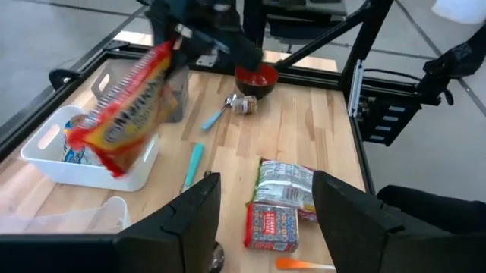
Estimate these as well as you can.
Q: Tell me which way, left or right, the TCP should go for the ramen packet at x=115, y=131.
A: Left.
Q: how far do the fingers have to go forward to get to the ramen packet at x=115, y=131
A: 109 mm.
